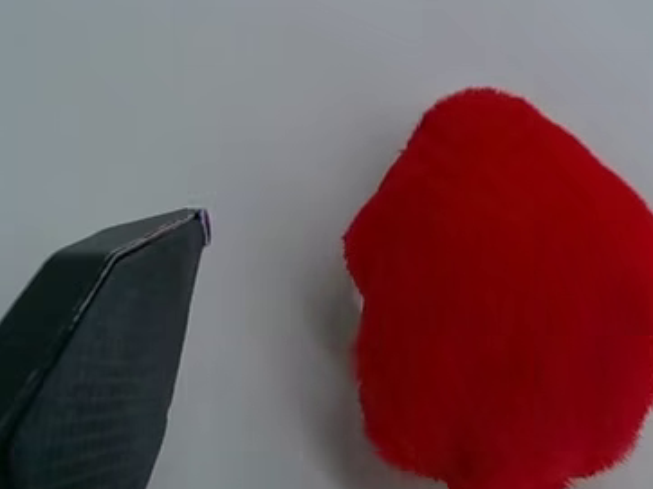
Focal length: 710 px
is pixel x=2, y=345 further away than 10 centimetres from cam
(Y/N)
N
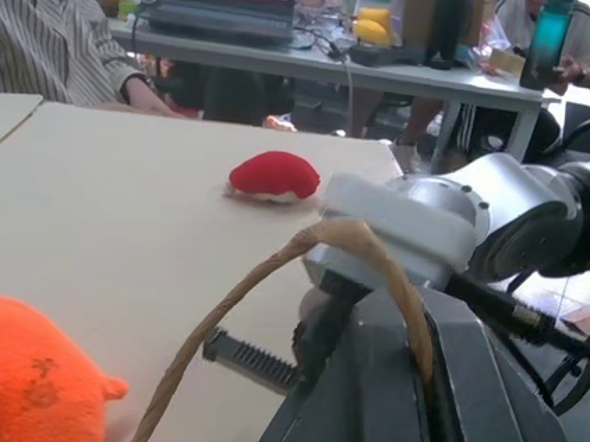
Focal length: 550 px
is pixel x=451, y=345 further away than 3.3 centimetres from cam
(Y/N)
Y
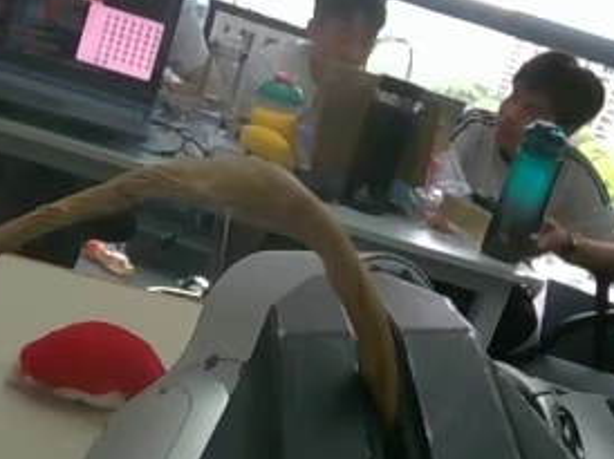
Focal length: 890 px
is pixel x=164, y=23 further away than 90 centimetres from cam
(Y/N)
Y
